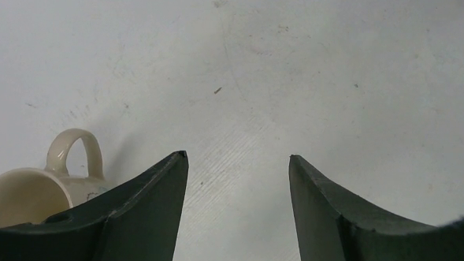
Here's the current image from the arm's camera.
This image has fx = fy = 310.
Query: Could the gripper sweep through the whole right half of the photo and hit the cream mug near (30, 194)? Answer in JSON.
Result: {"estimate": "no"}
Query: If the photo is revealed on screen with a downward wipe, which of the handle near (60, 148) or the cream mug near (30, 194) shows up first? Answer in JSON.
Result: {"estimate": "the handle"}
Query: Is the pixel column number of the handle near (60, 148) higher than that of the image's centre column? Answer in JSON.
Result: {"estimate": "no"}
